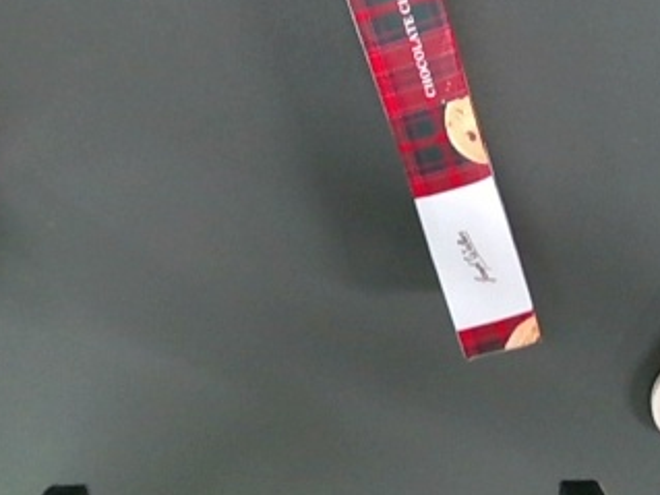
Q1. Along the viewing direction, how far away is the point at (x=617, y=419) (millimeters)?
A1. 505 millimeters.

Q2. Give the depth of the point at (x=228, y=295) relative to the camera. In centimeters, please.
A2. Around 49.0 centimeters.

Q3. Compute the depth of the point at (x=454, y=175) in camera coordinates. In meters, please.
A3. I'd estimate 0.362 meters.

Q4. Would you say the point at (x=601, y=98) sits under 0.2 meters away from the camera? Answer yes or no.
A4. no

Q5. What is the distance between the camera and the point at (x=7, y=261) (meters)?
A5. 0.493 meters, roughly.

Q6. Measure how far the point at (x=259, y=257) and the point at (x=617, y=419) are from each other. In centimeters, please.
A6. approx 24.9 centimeters

